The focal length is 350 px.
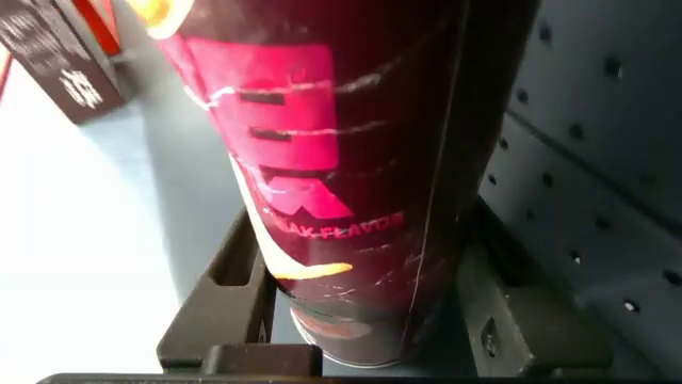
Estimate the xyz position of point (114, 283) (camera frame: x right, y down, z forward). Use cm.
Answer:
(-13.6, 5.4, 20.8)

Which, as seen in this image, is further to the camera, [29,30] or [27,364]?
[29,30]

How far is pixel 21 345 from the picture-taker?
0.620 ft

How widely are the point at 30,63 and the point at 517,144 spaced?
0.327m

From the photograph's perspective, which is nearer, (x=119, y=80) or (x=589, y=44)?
(x=589, y=44)

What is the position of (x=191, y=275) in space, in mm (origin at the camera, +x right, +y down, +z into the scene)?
(-89, 49, 205)

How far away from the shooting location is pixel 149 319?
190 millimetres

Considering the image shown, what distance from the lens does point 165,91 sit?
320mm

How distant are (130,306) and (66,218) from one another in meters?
0.102

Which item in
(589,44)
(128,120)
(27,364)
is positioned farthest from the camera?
(128,120)

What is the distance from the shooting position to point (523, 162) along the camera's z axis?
6.35 inches

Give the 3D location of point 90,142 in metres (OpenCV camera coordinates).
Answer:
(-0.215, -0.043, 0.295)

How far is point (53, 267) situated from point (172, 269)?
81mm

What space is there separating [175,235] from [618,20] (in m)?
0.239

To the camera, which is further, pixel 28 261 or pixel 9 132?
pixel 9 132

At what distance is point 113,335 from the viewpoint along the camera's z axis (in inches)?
7.36

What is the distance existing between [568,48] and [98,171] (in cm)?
31.2

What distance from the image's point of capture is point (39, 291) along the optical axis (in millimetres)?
209

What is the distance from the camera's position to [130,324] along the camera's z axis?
18.9 centimetres

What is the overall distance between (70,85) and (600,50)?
339 mm

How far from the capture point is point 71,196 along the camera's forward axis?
258mm

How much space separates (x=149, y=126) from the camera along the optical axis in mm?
298

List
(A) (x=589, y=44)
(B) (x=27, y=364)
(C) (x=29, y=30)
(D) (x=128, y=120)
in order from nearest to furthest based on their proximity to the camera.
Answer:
(A) (x=589, y=44)
(B) (x=27, y=364)
(C) (x=29, y=30)
(D) (x=128, y=120)
